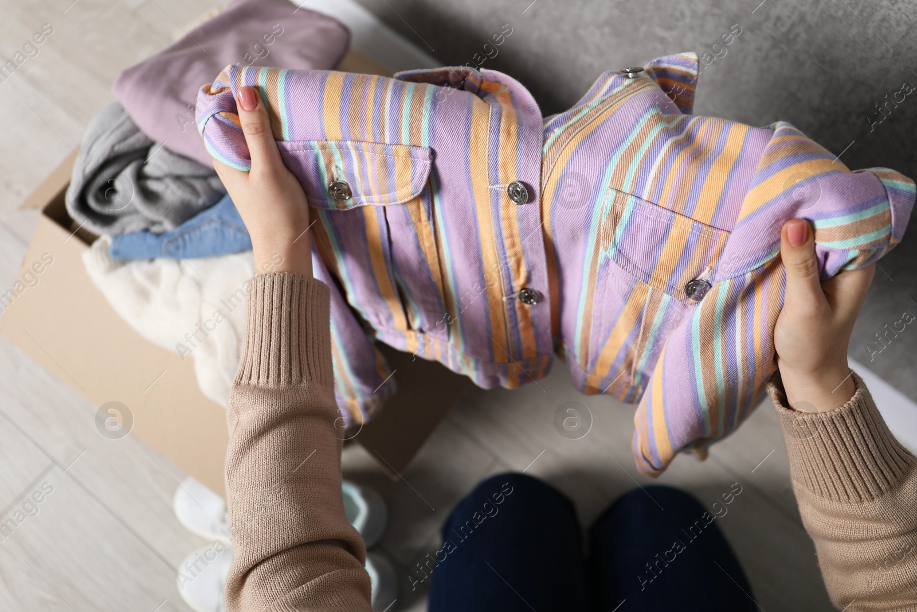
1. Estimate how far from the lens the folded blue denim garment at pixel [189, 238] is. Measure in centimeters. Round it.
80 centimeters
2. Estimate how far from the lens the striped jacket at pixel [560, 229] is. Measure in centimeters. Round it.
55 centimeters
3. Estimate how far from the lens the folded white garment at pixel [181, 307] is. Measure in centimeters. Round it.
80 centimeters
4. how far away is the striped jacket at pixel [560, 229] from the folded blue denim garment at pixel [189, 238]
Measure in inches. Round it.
17 inches
